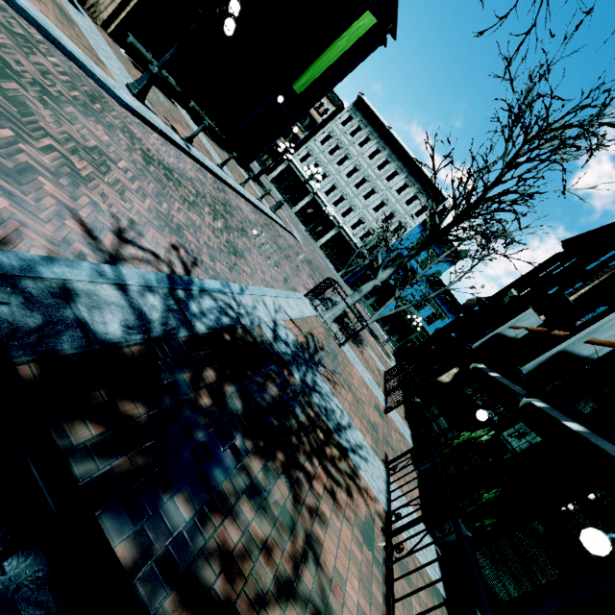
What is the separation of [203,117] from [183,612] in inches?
676

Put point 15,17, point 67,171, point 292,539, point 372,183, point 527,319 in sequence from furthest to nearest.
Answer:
point 372,183, point 527,319, point 15,17, point 67,171, point 292,539

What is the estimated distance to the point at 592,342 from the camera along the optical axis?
786 centimetres

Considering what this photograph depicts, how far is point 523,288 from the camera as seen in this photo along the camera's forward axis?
20000mm

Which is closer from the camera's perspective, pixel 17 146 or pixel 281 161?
pixel 17 146

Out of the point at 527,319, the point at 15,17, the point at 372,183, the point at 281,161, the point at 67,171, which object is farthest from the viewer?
the point at 281,161

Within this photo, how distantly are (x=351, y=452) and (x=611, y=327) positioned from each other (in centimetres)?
831

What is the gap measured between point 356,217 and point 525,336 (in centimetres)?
2398

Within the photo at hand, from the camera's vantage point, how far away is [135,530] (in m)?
1.79

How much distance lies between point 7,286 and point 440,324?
3372 centimetres

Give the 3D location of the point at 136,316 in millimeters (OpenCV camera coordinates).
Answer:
(-1604, 86, 2893)

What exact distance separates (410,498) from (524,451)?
3.28m

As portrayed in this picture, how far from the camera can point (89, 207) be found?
3.62 meters

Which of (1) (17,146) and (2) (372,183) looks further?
(2) (372,183)

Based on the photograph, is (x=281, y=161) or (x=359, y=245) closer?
(x=359, y=245)

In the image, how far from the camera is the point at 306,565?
9.02 feet

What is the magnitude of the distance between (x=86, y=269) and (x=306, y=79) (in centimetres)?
1806

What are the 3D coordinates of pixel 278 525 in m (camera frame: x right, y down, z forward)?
(-0.26, 1.95, 2.76)

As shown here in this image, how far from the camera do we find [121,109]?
22.8 ft

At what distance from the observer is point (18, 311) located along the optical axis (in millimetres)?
1997

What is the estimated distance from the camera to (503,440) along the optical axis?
27.4 ft

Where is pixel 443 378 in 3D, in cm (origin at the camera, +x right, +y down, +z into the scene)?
(627, 326, 1418)

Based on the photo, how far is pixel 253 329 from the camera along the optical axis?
16.5ft
